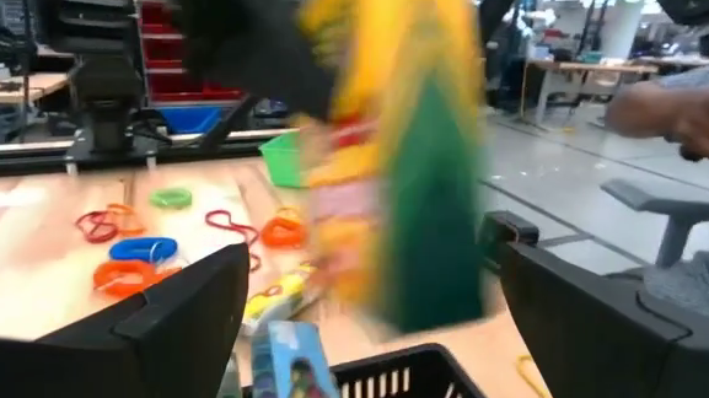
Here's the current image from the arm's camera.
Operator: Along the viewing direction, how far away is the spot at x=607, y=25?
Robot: Its depth is about 482.4 centimetres.
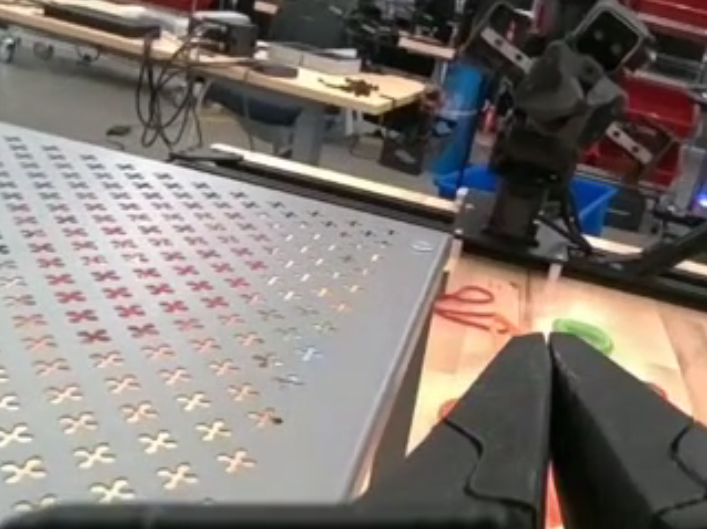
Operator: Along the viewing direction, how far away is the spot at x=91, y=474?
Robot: Its depth is about 14.1 centimetres.
